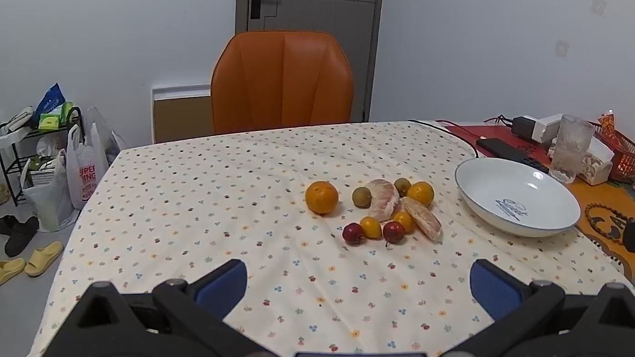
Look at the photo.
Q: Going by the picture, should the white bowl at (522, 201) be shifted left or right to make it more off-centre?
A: right
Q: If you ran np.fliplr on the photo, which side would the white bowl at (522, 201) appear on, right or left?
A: left
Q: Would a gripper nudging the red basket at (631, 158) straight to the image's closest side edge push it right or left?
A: right
